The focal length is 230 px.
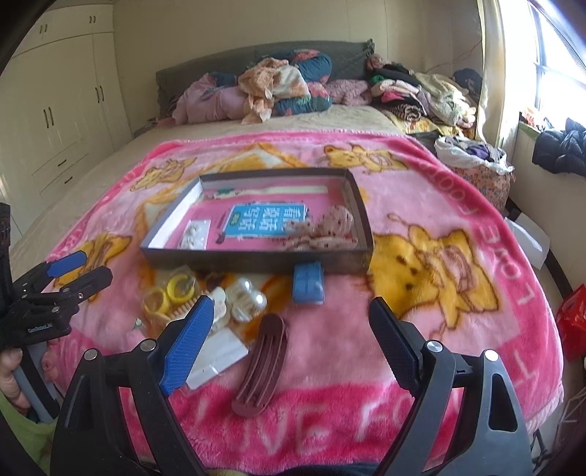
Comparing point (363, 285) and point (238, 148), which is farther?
point (238, 148)

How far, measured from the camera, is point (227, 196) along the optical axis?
0.42 meters

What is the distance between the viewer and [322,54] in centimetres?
107.6

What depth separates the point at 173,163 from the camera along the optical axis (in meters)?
0.63

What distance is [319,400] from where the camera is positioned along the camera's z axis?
14.6 centimetres

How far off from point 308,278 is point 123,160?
127.0cm

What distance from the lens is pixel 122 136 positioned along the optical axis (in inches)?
81.22

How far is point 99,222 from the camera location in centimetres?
40.4

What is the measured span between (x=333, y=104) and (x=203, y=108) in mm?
922

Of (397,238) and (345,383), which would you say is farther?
(397,238)

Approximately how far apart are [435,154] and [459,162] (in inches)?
9.62

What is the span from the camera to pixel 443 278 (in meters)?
0.23

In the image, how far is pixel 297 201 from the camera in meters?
0.38

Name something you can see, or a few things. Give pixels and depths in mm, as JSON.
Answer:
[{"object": "pink bear blanket", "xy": [457, 256], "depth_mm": 255}, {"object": "shallow dark box", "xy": [256, 261], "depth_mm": 252}, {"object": "small blue box", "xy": [308, 282], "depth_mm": 225}, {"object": "maroon hair clip", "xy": [263, 362], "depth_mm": 186}, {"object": "bag", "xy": [172, 293], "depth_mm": 238}, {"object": "dotted scrunchie", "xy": [322, 230], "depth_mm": 279}]

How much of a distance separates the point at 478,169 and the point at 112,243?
152.8cm

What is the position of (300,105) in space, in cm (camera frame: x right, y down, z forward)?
(5.5, -75.1, 108.9)

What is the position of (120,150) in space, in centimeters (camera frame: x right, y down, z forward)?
(-121.9, -64.2, 117.1)

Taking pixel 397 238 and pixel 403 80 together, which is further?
pixel 403 80
